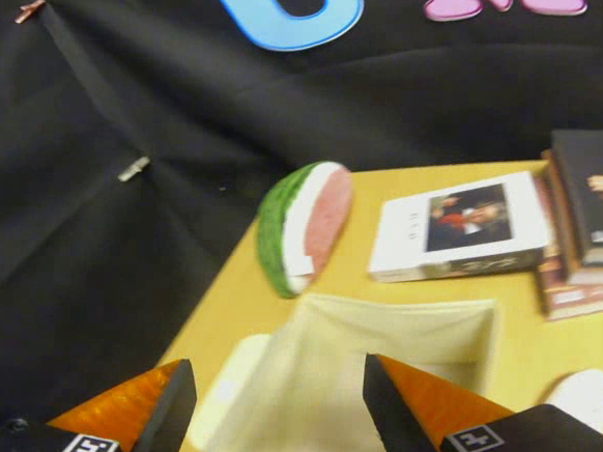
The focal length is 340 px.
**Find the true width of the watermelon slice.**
about 14.9 cm

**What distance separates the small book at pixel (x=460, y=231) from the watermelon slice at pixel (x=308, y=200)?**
about 26.0 cm

